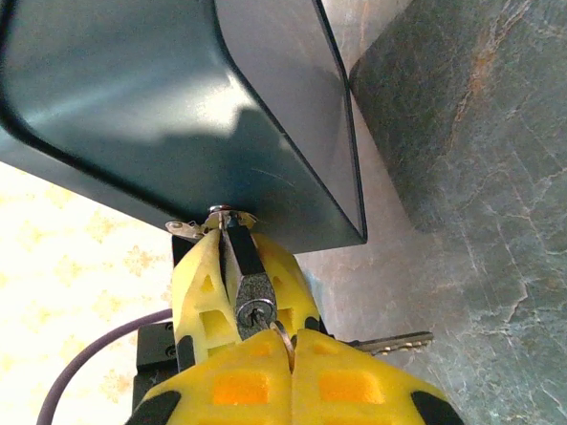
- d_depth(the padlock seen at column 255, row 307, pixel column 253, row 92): 2.4 centimetres.
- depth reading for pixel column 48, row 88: 9.1 centimetres.
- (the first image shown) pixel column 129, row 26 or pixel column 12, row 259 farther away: Pixel column 12, row 259.
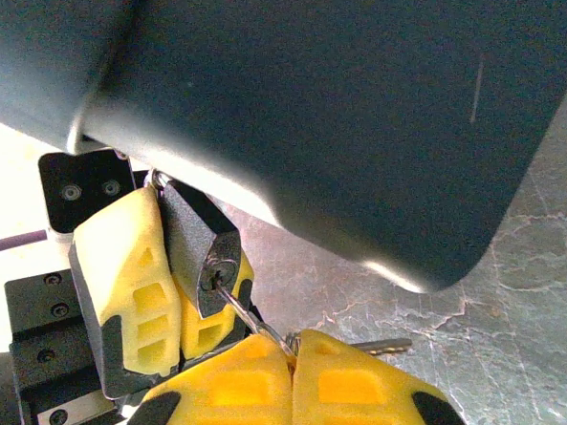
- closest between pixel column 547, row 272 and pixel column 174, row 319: Pixel column 547, row 272.
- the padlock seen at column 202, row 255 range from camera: 10.3 centimetres.
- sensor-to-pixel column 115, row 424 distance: 15.2 centimetres.
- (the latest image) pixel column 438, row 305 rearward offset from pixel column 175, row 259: 2.3 centimetres.
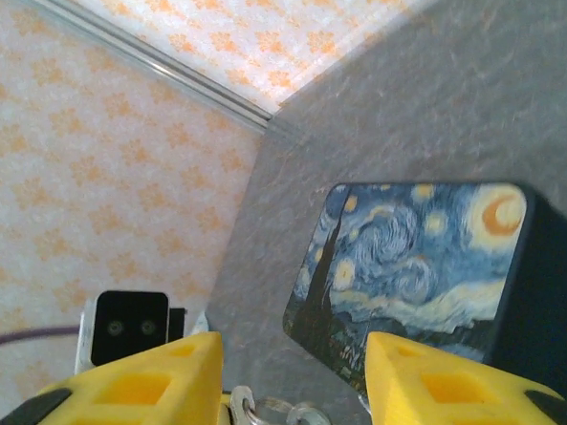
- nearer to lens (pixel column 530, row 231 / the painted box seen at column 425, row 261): Pixel column 530, row 231.
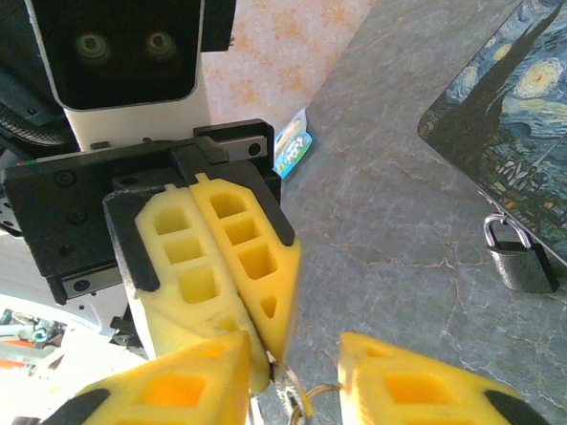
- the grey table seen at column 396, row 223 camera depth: 34.1 centimetres.
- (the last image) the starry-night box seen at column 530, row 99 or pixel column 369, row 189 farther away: Pixel column 369, row 189.
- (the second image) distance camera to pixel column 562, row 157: 9.2 centimetres.
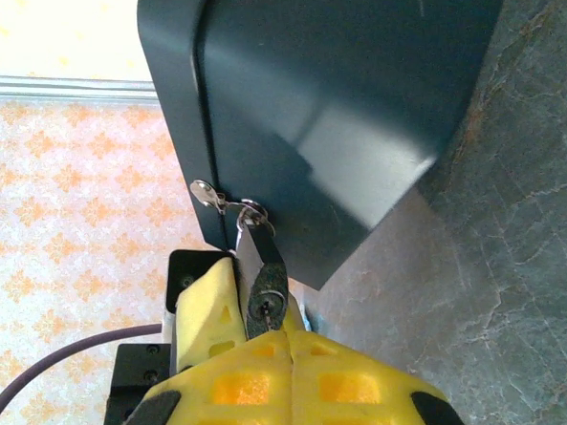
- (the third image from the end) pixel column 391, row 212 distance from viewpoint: 23.7 centimetres.
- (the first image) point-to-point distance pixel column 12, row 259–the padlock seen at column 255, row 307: 73.9 centimetres.
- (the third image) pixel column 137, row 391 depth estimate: 7.4 centimetres.
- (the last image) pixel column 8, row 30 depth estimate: 63.8 centimetres.
